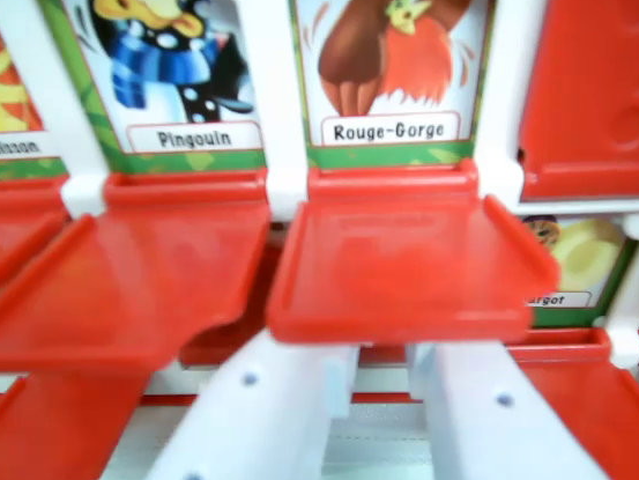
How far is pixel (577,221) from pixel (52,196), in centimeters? 8.9 cm.
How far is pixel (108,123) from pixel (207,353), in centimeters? 4.9 cm.
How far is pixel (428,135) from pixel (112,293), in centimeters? 4.9 cm.
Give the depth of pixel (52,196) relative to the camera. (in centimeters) 6.6 cm.
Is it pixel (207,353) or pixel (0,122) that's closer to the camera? Pixel (0,122).
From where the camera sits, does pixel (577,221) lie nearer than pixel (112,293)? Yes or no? No.
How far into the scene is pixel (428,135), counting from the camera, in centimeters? 6.2 cm.
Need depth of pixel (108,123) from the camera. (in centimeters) 6.6 cm.
